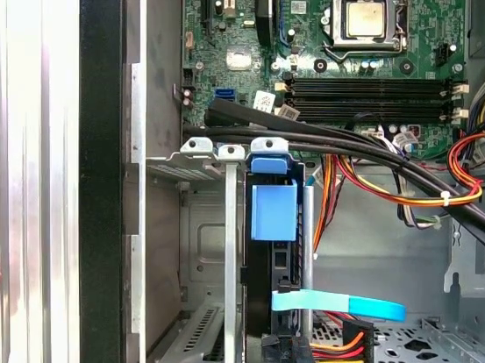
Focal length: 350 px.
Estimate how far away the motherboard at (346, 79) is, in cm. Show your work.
True size ≈ 24.3 cm
Edge pixels: (183, 79), (463, 79)
Size in pixels = 463 − 183 = 280 px
Distance from the camera = focal length × true size / size in pixels = 350 × 24.3 / 280 = 30.4 cm
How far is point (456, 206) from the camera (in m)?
0.222
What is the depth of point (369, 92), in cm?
29.5
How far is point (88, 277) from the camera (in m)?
0.148
